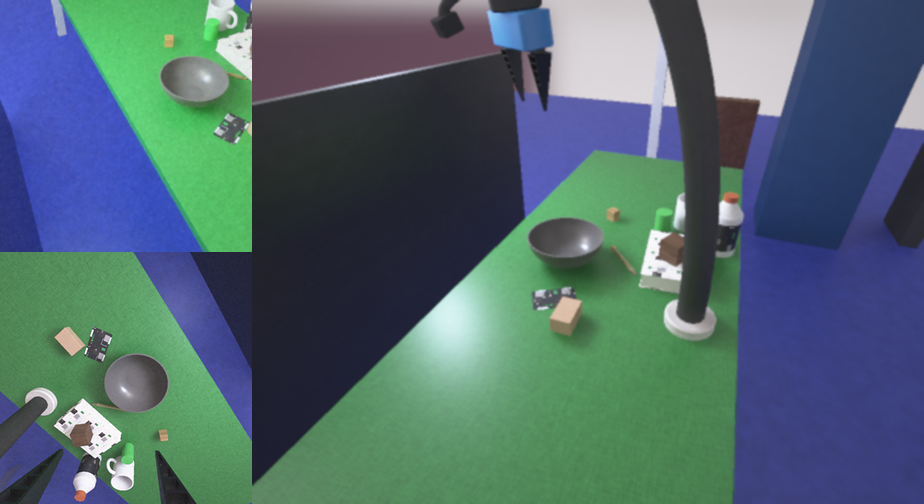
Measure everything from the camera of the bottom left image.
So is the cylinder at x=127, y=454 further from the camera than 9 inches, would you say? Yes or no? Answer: Yes.
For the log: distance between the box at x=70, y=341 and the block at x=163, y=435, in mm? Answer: Roughly 391 millimeters.
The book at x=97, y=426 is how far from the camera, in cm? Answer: Roughly 51.0 centimeters.
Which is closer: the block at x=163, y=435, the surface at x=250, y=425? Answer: The block at x=163, y=435.
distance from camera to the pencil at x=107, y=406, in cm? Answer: Roughly 50.9 centimeters.
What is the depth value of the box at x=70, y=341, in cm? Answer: Roughly 41.9 centimeters.
